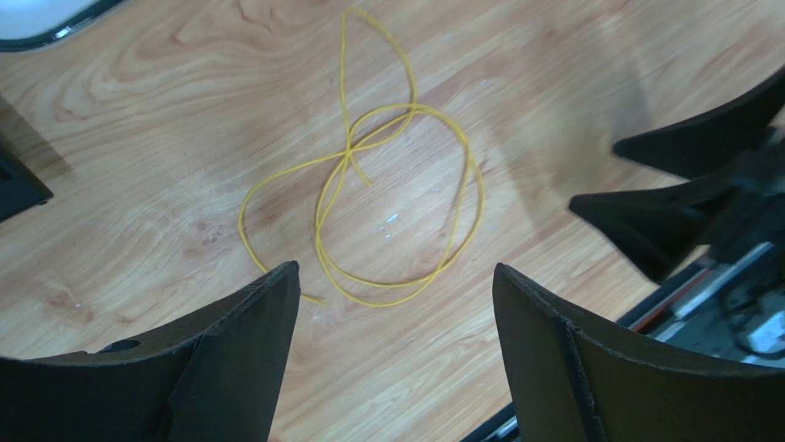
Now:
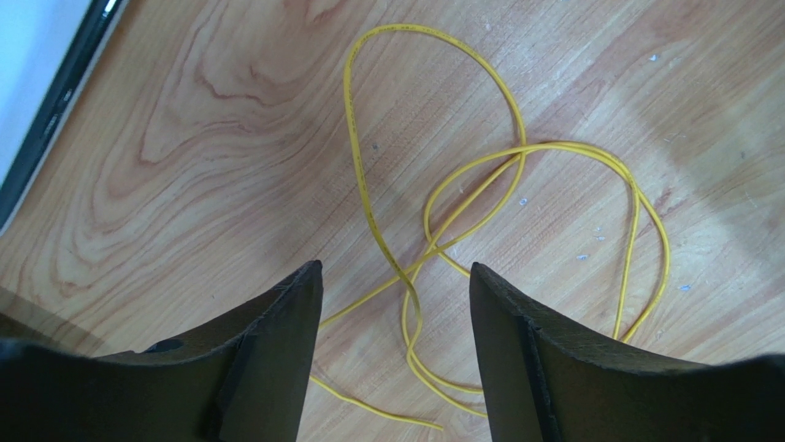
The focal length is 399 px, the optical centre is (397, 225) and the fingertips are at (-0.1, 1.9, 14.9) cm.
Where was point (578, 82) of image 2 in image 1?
[447, 81]
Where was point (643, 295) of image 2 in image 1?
[467, 226]
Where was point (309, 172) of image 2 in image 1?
[286, 83]
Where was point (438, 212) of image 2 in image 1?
[357, 135]
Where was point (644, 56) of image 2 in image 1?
[479, 79]
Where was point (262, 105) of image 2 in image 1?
[270, 33]
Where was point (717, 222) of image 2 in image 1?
[509, 187]
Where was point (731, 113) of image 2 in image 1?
[518, 123]
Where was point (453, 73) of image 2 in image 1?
[384, 54]
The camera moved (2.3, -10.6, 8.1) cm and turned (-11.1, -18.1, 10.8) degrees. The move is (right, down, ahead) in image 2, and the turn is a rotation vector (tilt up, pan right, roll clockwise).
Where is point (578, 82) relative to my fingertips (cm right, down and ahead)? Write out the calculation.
In image 1: (447, 81)
Lens distortion: small
Corrected for the turn = (447, 81) rotated by (11.1, 18.1, -10.8) degrees = (554, -55)
Disparity in y = -55 - 82 = -137 px
Pixels from centre = -55 - 225 = -280 px
Depth = (focal length · move down - pixels from centre · move ahead) / disparity = (399 · (-10.6) - (-280) · 8.1) / (-137) = (-4229.4 - (-2268)) / (-137) = -1961.4 / (-137) = 14.3 cm
Right of the camera = (x - centre x) · depth / focal length = (578 - 397) · 14.3 / 399 = 6.5 cm
Down from the camera = (y - centre y) · depth / focal length = (82 - 225) · 14.3 / 399 = -5.1 cm
From the fingertips = (right, down, depth) - fingertips = (6.5, -5.1, 14.3) - (-0.1, 1.9, 14.9) = (6.6, -7.0, -0.6) cm
Would closing now pinch that exact spot? no
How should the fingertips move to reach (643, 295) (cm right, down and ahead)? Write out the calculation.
In image 1: (467, 226)
Lens distortion: small
Corrected for the turn = (467, 226) rotated by (11.1, 18.1, -10.8) degrees = (603, 115)
Disparity in y = 115 - 295 = -180 px
Pixels from centre = 115 - 225 = -110 px
Depth = (focal length · move down - pixels from centre · move ahead) / disparity = (399 · (-10.6) - (-110) · 8.1) / (-180) = (-4229.4 - (-891)) / (-180) = -3338.4 / (-180) = 18.5 cm
Right of the camera = (x - centre x) · depth / focal length = (643 - 397) · 18.5 / 399 = 11.4 cm
Down from the camera = (y - centre y) · depth / focal length = (295 - 225) · 18.5 / 399 = 3.2 cm
From the fingertips = (right, down, depth) - fingertips = (11.4, 3.2, 18.5) - (-0.1, 1.9, 14.9) = (11.5, 1.3, 3.6) cm
Would closing now pinch that exact spot? no
